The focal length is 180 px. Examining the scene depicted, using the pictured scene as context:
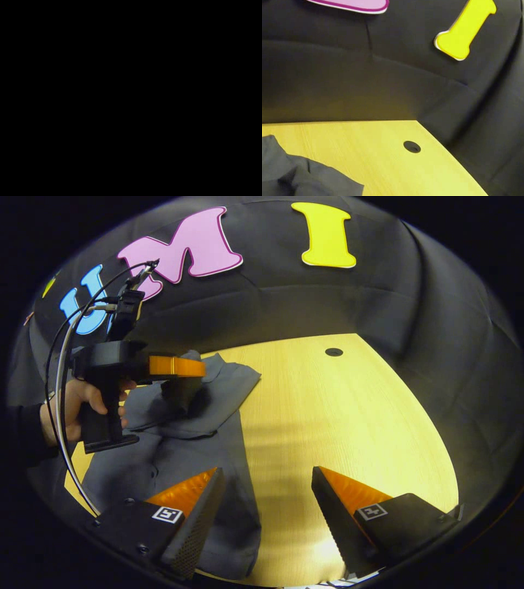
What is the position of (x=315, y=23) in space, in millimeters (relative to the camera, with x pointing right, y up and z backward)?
(-103, 135, -225)

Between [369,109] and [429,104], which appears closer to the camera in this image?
[369,109]

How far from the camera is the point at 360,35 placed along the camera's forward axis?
278 mm

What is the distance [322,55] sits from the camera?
10.57 inches

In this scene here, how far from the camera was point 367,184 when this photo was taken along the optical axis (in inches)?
10.61

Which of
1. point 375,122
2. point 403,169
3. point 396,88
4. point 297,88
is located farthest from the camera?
point 375,122

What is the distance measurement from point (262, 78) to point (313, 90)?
10.4cm

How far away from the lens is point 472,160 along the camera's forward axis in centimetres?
67.8

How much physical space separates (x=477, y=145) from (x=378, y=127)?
0.446 metres

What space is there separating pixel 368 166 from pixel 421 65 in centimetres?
27.6

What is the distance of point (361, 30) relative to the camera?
272mm

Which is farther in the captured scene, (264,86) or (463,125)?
(463,125)

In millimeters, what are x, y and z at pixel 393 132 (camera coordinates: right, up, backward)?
(3, -109, -476)

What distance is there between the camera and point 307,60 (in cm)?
26.1

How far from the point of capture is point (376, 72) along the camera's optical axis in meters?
0.350

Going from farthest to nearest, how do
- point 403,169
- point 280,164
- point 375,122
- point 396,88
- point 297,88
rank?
point 375,122
point 396,88
point 403,169
point 297,88
point 280,164

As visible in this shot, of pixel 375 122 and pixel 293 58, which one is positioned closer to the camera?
pixel 293 58

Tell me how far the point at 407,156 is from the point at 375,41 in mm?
295

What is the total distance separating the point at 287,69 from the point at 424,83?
0.318 m

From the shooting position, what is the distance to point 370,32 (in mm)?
283

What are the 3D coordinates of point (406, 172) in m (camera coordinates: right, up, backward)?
(0.034, -0.174, -0.338)

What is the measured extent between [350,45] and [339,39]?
0.078 feet

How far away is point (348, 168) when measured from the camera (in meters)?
0.294
